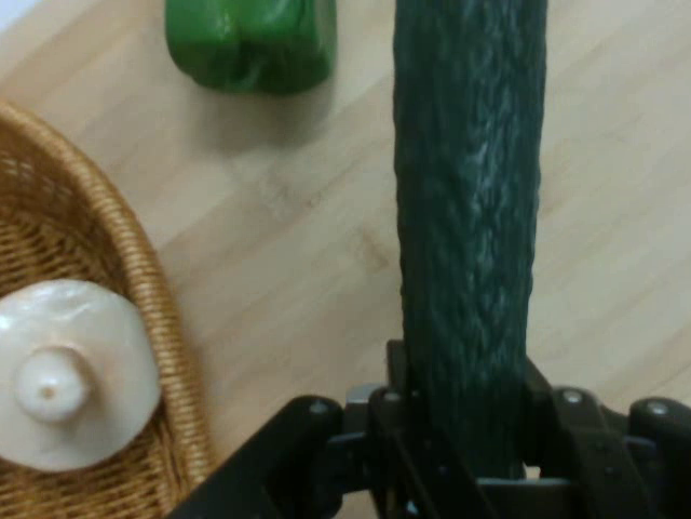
Range to the cucumber at pixel (x=470, y=216)?
[A] 93 millimeters
[B] 65 millimeters
[C] 133 millimeters
[D] 190 millimeters
Answer: C
Distance from camera to the pepper at pixel (x=251, y=41): does it exceed 200 millimeters?
[A] No
[B] Yes
Answer: B
Can you estimate how far the pepper at pixel (x=251, y=41) is from the cucumber at pixel (x=470, y=216)?
[A] 157 millimeters
[B] 94 millimeters
Answer: A
Estimate how far from the lens the surface at (x=322, y=331) is.
[A] 636 millimeters
[B] 299 millimeters
[C] 141 millimeters
[D] 66 millimeters
Answer: B
Is the surface at (x=329, y=447) or is the surface at (x=378, y=89) the farther one from the camera?
[A] the surface at (x=378, y=89)
[B] the surface at (x=329, y=447)
Answer: A
Q: distance between the surface at (x=104, y=282) and the surface at (x=378, y=89)?
[A] 157 millimeters
[B] 292 millimeters
Answer: A
